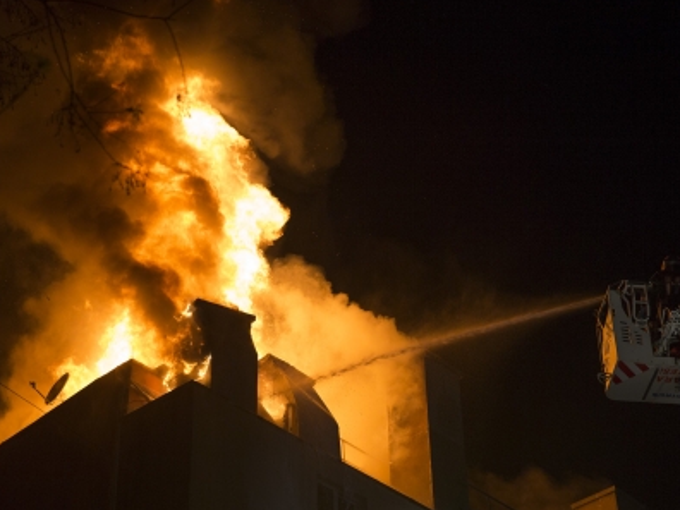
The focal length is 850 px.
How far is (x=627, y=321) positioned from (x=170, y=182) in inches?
467

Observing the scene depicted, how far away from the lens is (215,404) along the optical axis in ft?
48.4

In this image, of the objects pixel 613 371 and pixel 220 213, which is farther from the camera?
pixel 220 213

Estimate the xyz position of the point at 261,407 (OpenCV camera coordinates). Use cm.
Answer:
(-178, 347, 1926)

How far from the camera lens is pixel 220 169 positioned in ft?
77.0

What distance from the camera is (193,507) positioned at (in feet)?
44.3

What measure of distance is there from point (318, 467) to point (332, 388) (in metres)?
8.81

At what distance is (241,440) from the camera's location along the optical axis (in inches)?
591

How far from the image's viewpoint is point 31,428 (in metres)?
17.2

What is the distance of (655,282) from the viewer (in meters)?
17.0

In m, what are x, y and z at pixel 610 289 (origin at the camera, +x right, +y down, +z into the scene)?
(5.42, 0.69, 17.50)

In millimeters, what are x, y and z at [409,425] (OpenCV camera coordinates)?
(1775, 4390, 22151)

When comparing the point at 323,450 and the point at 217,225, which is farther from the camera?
the point at 217,225

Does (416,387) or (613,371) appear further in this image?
(416,387)

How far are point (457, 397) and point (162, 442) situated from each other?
34.4ft

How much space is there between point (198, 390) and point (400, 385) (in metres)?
9.22

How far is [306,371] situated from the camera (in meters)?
25.5

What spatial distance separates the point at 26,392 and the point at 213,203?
9.15 metres

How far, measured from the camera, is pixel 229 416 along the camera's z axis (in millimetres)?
14950

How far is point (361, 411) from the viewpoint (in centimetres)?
2436

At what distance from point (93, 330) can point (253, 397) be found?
713 cm
